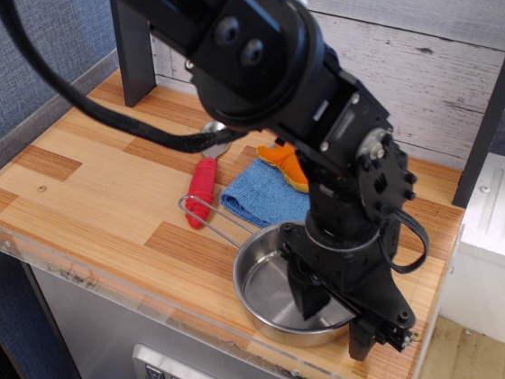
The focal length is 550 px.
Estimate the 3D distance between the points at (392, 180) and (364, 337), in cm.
10.8
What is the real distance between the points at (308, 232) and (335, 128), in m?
0.090
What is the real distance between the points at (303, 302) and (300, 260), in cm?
3.3
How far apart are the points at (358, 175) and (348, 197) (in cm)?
2.4
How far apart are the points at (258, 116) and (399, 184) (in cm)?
10.9
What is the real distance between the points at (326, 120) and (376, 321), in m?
0.148
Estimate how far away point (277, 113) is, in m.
0.179
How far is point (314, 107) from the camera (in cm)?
20.7
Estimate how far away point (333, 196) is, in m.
0.265
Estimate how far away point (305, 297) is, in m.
0.363
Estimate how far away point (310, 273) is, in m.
0.350
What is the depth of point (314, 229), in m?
0.294
